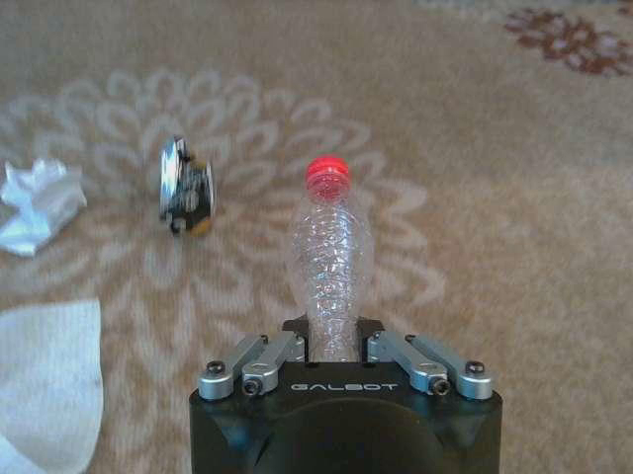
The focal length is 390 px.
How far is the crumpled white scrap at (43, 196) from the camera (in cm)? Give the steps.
Real size ≈ 6.3 cm
Edge pixels: (43, 159), (43, 244)
Apparent size = 244 - 159 = 85 px
Depth = focal length · real size / apparent size = 390 · 6.3 / 85 = 28.9 cm
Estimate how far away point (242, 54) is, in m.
0.476
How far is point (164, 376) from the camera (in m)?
0.239
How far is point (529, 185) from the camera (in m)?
0.388
